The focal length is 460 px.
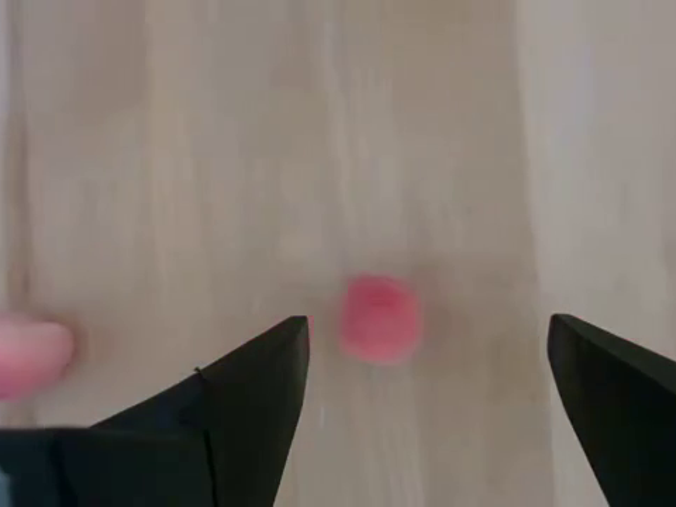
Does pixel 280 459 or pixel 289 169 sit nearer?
pixel 280 459

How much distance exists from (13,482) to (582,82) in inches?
7.41

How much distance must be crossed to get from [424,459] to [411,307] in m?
0.058

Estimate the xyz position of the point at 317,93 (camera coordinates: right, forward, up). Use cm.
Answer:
(-0.7, 17.2, 6.0)

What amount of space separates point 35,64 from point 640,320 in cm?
24.5

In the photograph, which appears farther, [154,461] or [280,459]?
[280,459]

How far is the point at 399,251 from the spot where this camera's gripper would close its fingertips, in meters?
0.062

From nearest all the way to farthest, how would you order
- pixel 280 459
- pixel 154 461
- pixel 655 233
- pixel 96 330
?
pixel 154 461 < pixel 280 459 < pixel 655 233 < pixel 96 330

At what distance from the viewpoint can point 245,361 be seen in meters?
0.081

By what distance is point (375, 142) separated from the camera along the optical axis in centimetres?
16.9

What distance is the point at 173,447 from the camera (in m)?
0.054

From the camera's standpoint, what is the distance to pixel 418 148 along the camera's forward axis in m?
0.167

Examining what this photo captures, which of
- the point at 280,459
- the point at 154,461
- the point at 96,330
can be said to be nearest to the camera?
the point at 154,461

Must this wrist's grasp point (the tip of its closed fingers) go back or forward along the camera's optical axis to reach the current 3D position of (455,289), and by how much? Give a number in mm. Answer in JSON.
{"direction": "forward", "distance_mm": 56}

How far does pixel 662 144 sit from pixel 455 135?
7.7 centimetres

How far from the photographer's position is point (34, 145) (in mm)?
183

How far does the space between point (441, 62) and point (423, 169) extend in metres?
0.041

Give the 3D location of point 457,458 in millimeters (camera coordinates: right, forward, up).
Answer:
(43, 160, -74)

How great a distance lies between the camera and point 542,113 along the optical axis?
0.162 meters

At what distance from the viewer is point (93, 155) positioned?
0.180 m

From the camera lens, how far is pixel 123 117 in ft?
0.590

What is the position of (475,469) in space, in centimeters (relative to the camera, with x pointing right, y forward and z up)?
(4.9, 15.9, -7.8)

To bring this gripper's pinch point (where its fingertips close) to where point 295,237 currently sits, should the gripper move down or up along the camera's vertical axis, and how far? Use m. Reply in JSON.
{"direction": "up", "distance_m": 0.025}

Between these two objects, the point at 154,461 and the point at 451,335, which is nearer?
the point at 154,461

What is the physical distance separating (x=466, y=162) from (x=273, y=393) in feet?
0.383

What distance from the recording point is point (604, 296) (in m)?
0.157

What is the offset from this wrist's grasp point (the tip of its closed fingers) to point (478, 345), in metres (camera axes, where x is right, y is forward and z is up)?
(0.029, 0.054, -0.014)
